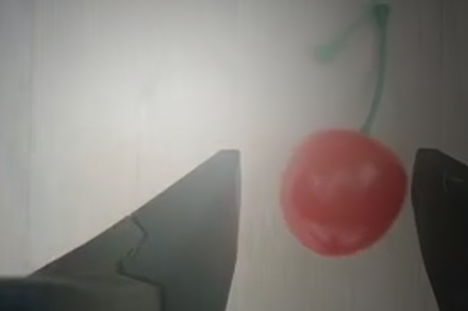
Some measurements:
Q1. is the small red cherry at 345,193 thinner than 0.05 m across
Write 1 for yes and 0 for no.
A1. 1

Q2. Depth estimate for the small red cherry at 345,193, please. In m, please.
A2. 0.105

